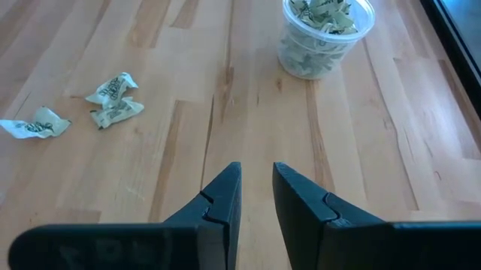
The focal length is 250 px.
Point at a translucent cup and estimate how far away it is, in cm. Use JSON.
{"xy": [313, 49], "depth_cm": 27.4}
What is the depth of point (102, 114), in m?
0.262
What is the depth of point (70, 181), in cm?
23.4
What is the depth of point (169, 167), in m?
0.251
